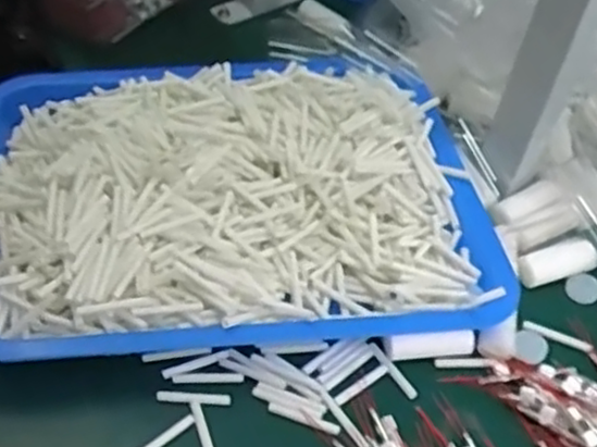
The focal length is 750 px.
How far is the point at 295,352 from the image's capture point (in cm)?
43.8

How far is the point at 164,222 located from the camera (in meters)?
0.43

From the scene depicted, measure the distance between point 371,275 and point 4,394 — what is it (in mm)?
227

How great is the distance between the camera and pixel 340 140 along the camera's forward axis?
511 millimetres

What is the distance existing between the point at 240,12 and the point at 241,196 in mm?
267

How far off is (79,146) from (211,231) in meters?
0.10

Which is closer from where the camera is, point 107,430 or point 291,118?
point 107,430

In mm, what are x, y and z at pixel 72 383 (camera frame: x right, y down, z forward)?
(-127, 90, 409)

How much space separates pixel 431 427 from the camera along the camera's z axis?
41.5cm

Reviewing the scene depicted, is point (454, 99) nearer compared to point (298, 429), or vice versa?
point (298, 429)

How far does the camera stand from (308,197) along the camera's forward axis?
0.50 m

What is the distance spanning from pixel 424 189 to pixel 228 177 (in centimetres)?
13.1

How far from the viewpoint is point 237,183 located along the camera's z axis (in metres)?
0.47

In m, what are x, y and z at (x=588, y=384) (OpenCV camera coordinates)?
(0.166, 0.093, 0.444)

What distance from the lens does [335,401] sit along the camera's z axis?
420 millimetres

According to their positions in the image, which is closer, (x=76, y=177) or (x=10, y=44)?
(x=76, y=177)

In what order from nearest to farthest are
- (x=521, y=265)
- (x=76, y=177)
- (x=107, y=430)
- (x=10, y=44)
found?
(x=107, y=430)
(x=76, y=177)
(x=521, y=265)
(x=10, y=44)

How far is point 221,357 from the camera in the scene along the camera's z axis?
16.78 inches

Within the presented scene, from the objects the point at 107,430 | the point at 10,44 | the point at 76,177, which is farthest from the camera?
the point at 10,44

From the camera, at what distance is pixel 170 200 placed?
1.452 feet

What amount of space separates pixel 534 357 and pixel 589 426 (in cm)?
5.5

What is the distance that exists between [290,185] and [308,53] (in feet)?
0.52

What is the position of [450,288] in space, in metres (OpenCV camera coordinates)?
(0.091, 0.039, 0.459)
